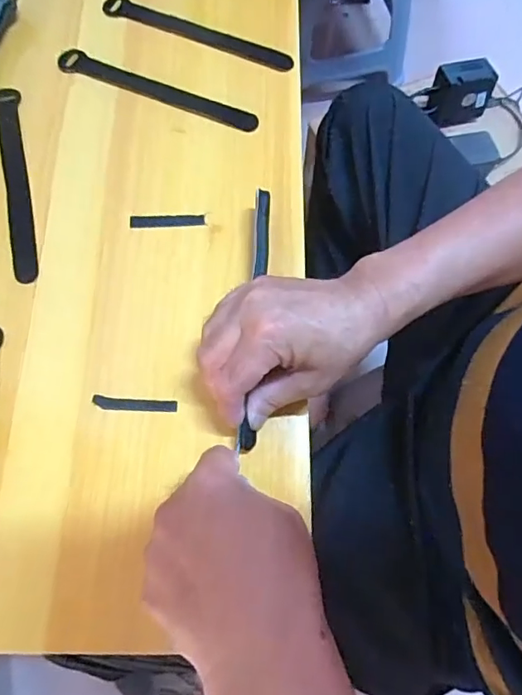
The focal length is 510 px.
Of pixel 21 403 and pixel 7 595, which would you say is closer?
pixel 7 595

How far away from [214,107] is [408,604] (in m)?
0.440

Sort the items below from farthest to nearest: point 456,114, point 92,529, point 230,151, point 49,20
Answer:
point 456,114
point 49,20
point 230,151
point 92,529

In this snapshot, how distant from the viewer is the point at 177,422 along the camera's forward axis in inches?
14.51

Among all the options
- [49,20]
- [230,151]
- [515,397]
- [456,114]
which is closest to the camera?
[515,397]

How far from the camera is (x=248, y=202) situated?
16.98 inches

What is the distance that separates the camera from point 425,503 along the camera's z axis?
410 millimetres

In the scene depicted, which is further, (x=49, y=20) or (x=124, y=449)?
(x=49, y=20)

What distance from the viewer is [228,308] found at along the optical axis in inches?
13.44

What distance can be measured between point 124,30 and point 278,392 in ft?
1.317

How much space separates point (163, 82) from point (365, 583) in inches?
18.23

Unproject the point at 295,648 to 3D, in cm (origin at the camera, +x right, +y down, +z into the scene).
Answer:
(1.4, 12.4, 21.3)

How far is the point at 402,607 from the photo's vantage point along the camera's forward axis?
0.377 meters

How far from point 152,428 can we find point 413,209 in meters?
0.400

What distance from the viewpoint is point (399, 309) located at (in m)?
0.327

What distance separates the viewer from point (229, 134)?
45.1 cm

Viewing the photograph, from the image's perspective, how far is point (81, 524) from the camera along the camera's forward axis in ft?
1.150

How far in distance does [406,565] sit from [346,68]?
3.090 ft

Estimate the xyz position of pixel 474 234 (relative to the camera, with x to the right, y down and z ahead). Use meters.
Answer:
(0.139, -0.074, 0.329)

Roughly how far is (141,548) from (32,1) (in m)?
0.519

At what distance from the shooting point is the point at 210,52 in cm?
47.9

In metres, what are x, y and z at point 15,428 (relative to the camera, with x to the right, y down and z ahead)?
(-0.177, 0.059, 0.372)

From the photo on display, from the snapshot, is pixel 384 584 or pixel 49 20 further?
pixel 49 20
